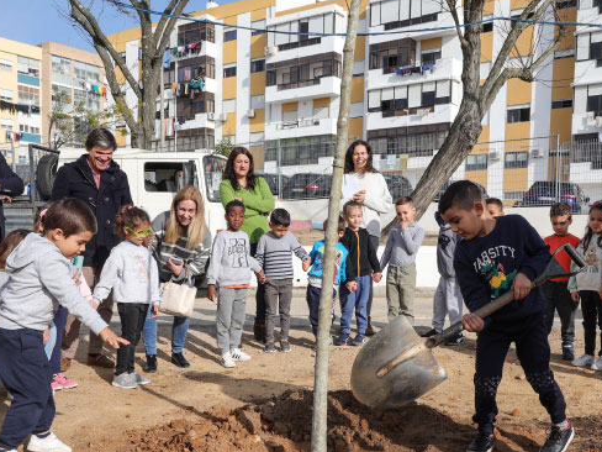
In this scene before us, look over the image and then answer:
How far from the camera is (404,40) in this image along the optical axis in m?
38.2

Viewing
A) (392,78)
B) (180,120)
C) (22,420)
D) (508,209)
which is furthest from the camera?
(180,120)

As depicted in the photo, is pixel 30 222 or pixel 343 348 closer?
pixel 343 348

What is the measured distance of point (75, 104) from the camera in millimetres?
32370

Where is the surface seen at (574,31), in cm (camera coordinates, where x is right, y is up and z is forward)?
(1433, 1017, 3172)

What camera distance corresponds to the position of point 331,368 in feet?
17.4

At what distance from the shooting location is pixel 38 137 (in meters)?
59.5

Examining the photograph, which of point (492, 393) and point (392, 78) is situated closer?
point (492, 393)

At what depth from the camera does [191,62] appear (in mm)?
49414

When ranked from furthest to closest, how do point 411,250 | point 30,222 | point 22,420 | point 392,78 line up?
point 392,78 → point 30,222 → point 411,250 → point 22,420

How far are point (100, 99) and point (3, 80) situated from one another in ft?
39.0

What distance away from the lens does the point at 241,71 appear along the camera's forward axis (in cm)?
4735

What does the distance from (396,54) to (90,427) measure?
38.1 m

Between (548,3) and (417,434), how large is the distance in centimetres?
916

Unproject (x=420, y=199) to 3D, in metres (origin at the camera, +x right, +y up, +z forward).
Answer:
(2.08, 0.46, 10.47)

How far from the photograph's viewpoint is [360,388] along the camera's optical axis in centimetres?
309

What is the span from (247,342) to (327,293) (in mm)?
4037

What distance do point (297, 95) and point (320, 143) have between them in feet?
92.5

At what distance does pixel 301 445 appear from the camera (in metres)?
3.60

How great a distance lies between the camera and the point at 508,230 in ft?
11.4

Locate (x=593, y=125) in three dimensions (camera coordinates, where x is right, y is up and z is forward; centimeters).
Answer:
(1539, 527, 3160)

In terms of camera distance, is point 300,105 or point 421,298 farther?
point 300,105

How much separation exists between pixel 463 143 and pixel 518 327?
710 cm
